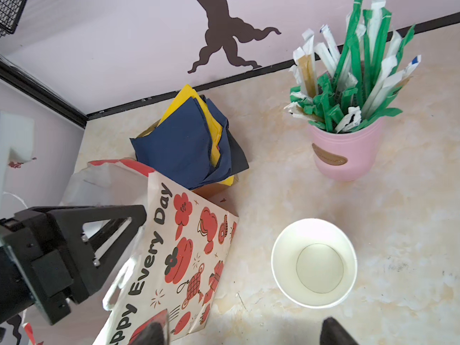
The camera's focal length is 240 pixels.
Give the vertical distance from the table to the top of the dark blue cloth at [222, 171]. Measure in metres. about 0.086 m
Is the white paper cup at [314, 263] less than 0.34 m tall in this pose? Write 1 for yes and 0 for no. 1
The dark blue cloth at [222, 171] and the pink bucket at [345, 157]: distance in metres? about 0.208 m
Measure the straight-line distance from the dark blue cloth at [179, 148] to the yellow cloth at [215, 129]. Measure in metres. about 0.098 m
